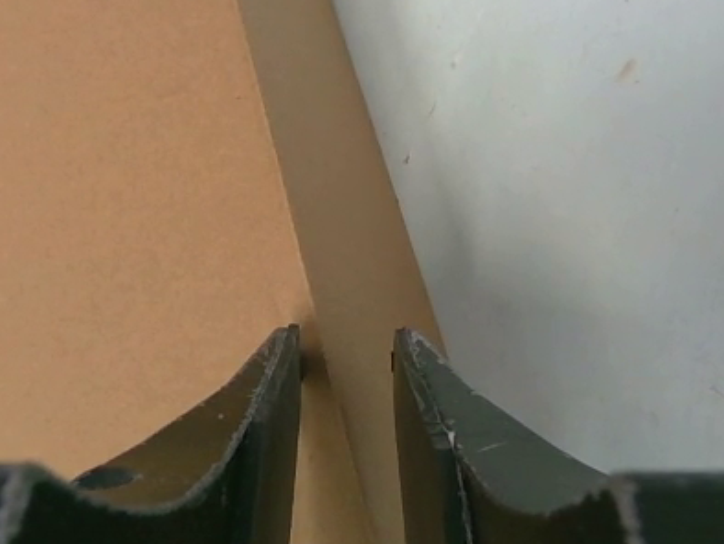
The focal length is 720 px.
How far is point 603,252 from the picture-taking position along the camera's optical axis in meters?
0.170

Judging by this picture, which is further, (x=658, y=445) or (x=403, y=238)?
(x=403, y=238)

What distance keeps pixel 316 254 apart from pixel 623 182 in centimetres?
7.3

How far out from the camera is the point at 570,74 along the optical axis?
17.7 cm

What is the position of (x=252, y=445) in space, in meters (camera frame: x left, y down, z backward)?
(0.013, 0.021, -0.088)

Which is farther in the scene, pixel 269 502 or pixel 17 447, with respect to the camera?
pixel 17 447

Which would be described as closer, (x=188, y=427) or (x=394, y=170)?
(x=188, y=427)

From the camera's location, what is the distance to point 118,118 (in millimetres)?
178

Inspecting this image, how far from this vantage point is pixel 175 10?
0.578ft

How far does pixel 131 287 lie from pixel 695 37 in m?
0.143

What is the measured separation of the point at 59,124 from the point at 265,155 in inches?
2.45

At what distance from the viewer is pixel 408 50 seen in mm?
205

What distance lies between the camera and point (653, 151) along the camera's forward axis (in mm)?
164

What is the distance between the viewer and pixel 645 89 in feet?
0.543

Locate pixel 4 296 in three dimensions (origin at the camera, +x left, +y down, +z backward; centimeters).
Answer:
(9.5, 0.7, -18.9)

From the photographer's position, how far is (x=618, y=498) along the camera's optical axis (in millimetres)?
34

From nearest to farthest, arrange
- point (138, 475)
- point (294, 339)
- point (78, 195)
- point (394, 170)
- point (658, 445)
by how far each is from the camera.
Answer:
point (138, 475)
point (294, 339)
point (658, 445)
point (78, 195)
point (394, 170)

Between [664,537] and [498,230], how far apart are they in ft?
0.515

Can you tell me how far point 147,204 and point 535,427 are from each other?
10.9 cm

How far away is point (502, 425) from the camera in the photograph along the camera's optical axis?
94 millimetres

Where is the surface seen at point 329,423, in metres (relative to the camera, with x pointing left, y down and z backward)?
(0.007, 0.031, -0.147)

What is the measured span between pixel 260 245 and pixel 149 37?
0.063 m

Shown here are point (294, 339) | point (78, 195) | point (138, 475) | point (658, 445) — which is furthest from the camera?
point (78, 195)
